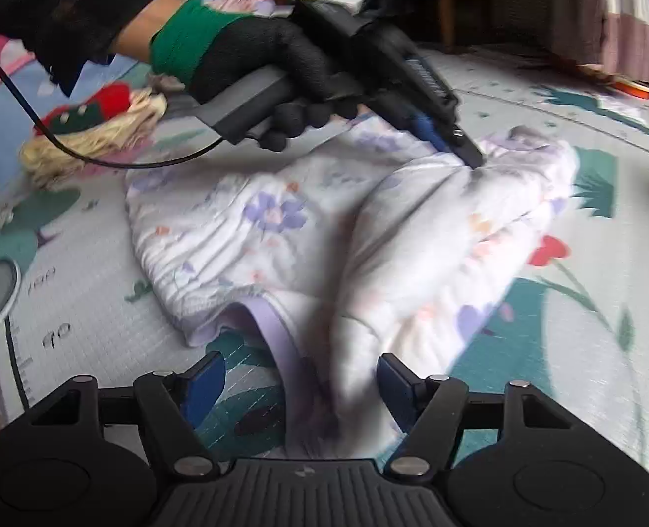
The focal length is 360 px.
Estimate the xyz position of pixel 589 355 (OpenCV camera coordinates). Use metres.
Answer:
(0.158, 0.053, 0.171)

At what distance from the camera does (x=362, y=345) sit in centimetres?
15.8

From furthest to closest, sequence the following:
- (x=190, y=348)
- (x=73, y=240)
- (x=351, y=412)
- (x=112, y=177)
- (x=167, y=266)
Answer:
(x=112, y=177) → (x=73, y=240) → (x=167, y=266) → (x=190, y=348) → (x=351, y=412)

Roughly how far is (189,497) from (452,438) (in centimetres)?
5.2

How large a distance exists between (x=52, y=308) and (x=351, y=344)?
10.17 inches

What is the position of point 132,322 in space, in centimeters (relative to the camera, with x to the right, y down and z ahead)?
(-13.3, 4.1, 23.0)

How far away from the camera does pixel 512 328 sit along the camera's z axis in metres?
0.196

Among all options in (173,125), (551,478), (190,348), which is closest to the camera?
(551,478)

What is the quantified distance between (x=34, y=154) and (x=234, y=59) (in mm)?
462

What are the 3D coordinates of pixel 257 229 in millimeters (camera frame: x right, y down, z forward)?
(-52, -27, 283)

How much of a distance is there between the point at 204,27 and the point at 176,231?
0.166 m

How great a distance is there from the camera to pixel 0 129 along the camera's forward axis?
513 mm

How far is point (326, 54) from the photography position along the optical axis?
0.243m

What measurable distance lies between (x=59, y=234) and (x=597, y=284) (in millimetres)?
530

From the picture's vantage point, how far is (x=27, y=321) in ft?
0.780

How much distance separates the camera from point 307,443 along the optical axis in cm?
15.7

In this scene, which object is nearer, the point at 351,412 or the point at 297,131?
the point at 351,412

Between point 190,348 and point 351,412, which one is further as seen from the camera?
point 190,348

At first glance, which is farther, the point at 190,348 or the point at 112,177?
the point at 112,177

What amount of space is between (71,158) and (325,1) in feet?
1.662

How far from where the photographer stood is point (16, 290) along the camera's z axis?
26.7 centimetres

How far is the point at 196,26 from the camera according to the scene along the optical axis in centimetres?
22.6

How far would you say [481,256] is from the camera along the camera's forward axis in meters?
0.199
